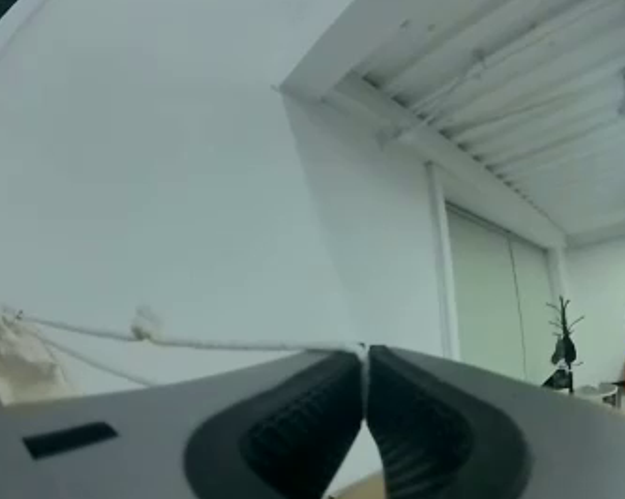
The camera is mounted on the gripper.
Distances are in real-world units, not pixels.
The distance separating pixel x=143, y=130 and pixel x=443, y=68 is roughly 142.9 cm.
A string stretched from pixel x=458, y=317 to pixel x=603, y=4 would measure 214.1 cm.
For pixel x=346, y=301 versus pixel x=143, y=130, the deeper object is pixel x=346, y=301.
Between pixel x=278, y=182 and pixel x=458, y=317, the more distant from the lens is pixel x=458, y=317.
